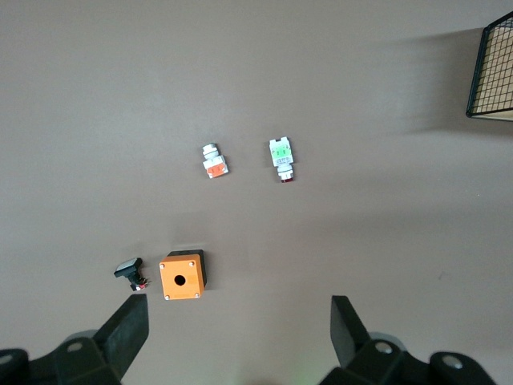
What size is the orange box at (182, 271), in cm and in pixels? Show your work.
Physical span ≈ 9.2 cm
Opposite edges: (181, 251), (185, 298)
Apparent span = √((185 - 181)² + (298 - 251)²) = 47 px
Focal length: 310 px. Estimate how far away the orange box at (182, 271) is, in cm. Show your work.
Depth = focal length · physical span / apparent span = 310 · 9.2 / 47 = 60.7 cm
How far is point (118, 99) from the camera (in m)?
0.60
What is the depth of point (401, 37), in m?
0.56
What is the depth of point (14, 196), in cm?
64.5
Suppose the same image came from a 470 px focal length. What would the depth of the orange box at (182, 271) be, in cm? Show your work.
Depth = focal length · physical span / apparent span = 470 · 9.2 / 47 = 92.0 cm
